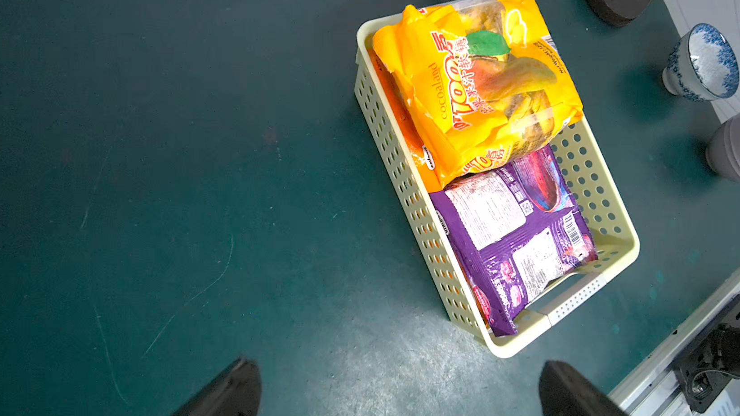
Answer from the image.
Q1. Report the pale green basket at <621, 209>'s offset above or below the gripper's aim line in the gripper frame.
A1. down by 5.7 cm

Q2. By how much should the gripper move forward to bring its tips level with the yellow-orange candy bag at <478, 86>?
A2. 19.6 cm

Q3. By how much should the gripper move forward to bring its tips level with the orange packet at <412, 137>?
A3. 20.6 cm

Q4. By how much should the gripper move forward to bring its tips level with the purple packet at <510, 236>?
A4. 17.2 cm

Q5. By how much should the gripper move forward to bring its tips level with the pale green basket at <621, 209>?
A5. 22.0 cm

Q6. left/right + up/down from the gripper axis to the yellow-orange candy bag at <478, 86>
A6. right by 6.3 cm / up by 6.0 cm

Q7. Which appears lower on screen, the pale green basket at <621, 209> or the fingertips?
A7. the fingertips

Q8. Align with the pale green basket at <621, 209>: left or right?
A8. right

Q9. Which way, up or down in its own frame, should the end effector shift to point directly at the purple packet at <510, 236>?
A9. down

